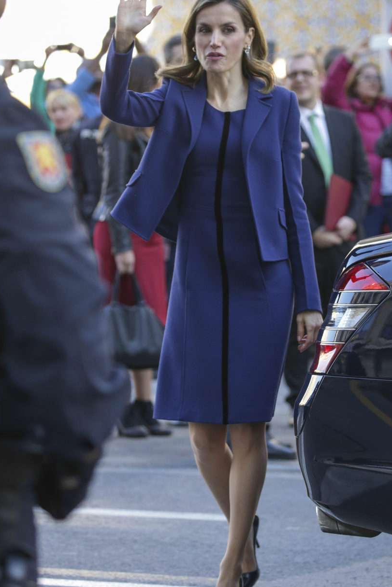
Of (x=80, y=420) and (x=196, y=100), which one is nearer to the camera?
(x=80, y=420)

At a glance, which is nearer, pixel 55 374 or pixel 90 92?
pixel 55 374

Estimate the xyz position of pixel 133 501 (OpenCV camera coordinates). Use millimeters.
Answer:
(-310, 1030, 10713)

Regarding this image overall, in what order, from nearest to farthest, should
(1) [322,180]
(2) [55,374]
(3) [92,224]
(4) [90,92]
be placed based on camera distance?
(2) [55,374] < (1) [322,180] < (3) [92,224] < (4) [90,92]

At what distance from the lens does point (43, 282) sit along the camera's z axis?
3.00m

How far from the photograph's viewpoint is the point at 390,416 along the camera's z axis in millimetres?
5903

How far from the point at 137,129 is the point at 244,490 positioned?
267 inches

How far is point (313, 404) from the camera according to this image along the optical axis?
632 cm

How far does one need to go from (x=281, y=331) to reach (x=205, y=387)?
32 cm

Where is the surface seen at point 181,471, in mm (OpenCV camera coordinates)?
(-81, 995, 12118)

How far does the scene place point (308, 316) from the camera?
7.30 metres

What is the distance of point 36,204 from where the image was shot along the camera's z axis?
3.07 m

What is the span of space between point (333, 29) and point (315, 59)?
85.2ft

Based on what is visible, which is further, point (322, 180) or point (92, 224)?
point (92, 224)

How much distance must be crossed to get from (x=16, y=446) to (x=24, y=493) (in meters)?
0.18

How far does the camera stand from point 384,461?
232 inches

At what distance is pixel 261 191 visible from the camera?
7143mm

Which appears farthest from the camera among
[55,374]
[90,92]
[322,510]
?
[90,92]

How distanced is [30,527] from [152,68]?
10001mm

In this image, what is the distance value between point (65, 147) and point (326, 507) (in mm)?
11546

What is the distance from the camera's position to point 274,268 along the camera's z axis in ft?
23.7

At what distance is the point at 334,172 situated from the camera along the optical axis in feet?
42.4

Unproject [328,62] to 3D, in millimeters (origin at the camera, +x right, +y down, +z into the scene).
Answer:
(1302, -2265, 21226)
